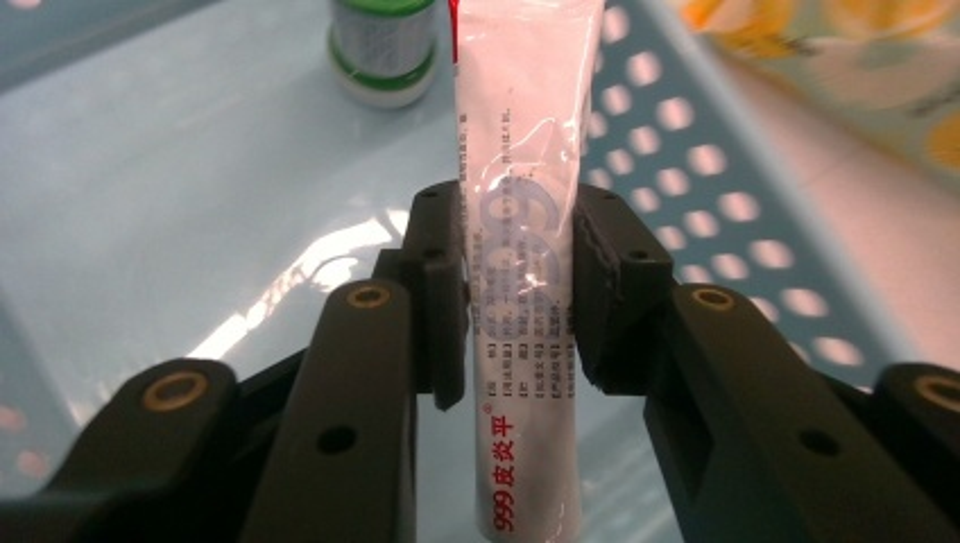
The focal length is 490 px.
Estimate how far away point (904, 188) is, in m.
0.221
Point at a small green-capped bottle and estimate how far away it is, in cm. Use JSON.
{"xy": [381, 30], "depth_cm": 14.8}
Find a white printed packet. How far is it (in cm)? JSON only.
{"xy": [524, 50], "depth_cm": 8.9}
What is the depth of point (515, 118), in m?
0.089
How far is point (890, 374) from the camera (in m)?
0.066
